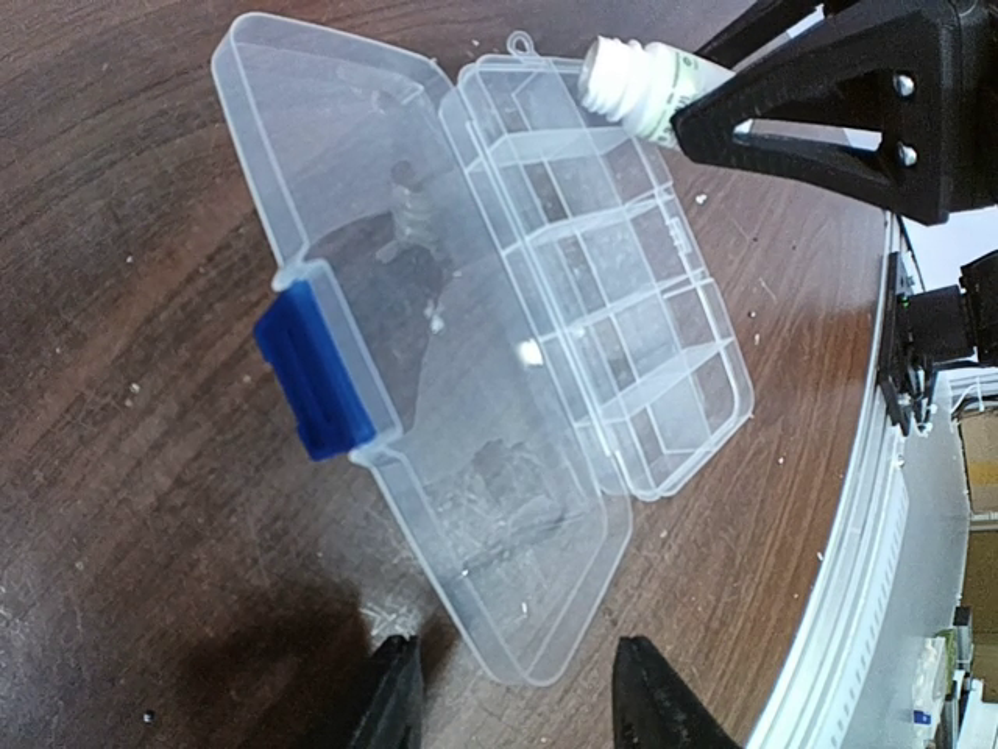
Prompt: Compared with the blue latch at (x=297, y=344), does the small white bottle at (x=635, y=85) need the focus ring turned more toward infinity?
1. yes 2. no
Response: 1.

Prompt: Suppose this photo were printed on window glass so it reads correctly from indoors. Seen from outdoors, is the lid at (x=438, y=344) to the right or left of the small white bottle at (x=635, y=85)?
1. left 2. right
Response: 2.

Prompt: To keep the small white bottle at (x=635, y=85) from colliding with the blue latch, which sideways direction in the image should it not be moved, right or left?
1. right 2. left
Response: 2.

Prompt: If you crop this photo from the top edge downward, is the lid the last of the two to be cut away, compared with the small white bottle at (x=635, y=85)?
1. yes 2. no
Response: 1.

